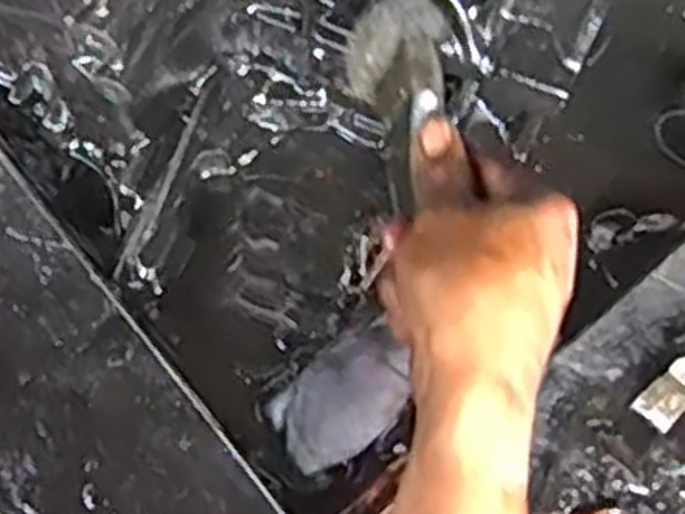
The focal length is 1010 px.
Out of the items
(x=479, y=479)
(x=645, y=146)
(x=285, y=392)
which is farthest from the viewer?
(x=645, y=146)

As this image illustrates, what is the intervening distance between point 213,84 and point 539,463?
29.3 centimetres

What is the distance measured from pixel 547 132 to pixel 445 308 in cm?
32.9

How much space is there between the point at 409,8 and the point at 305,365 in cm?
22.5

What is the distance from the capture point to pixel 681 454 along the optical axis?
61.4cm

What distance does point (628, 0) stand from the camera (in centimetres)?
68.9

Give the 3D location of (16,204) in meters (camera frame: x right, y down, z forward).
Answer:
(-0.206, -0.033, 0.629)

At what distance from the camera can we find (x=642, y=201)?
2.193 ft

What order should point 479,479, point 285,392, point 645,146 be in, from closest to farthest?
point 479,479 → point 285,392 → point 645,146

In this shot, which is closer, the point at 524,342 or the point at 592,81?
the point at 524,342

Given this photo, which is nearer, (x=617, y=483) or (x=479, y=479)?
(x=479, y=479)

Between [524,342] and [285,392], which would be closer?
[524,342]

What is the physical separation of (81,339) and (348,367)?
0.169 meters

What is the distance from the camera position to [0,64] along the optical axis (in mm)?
619

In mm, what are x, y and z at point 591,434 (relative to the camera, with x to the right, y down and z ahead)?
(149, 106, 618)

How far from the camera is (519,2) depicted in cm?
46.1

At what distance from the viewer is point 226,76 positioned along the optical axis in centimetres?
59.5

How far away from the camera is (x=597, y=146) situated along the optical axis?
2.200ft

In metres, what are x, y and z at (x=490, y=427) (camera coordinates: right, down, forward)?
(0.050, 0.058, 0.346)

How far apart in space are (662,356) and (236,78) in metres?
0.311

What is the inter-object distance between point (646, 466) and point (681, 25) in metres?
0.297

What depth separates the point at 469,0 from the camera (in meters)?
0.456

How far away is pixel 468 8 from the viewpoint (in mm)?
457
